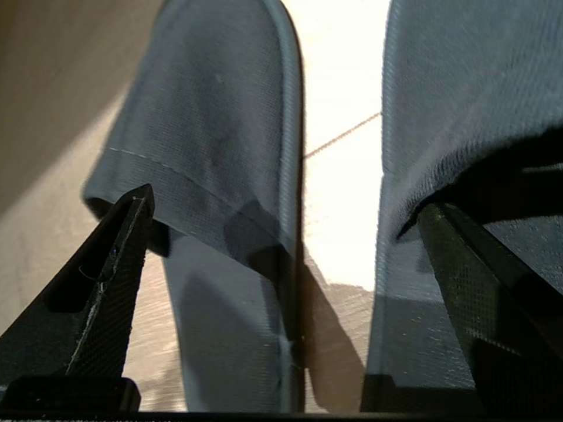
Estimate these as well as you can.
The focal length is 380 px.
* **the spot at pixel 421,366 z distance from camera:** 145 millimetres
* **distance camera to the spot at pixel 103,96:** 288 millimetres
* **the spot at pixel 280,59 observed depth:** 184 millimetres
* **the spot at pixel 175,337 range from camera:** 232 millimetres
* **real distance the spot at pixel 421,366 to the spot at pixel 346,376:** 42 millimetres
